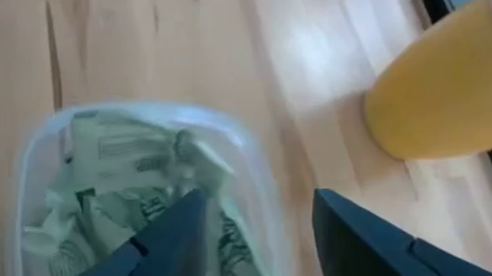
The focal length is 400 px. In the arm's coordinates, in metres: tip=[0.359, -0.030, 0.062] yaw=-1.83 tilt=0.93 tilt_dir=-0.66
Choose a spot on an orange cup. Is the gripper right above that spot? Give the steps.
Orange cup: at (479, 89)
Going straight down, the gripper lands at: (224, 233)
Error right in the picture ≈ 0.136 m
Error up in the picture ≈ 0.088 m
Picture right, in the arm's axes = (cos(yaw), sin(yaw)) = (cos(-1.83), sin(-1.83)) = (-0.256, -0.967)
Picture up, in the arm's axes = (-sin(yaw), cos(yaw)) = (0.967, -0.256)
Move = error right · picture right + error up · picture up = 0.136 · (-0.256, -0.967) + 0.088 · (0.967, -0.256) = (0.050, -0.154) m
New position = tip + move = (0.359, -0.030) + (0.050, -0.154) = (0.409, -0.184) m
Distance to move = √(0.050² + (-0.154)²) = 0.162 m
Lined up (within 0.02 m)? 0.162 ≥ 0.02, so no
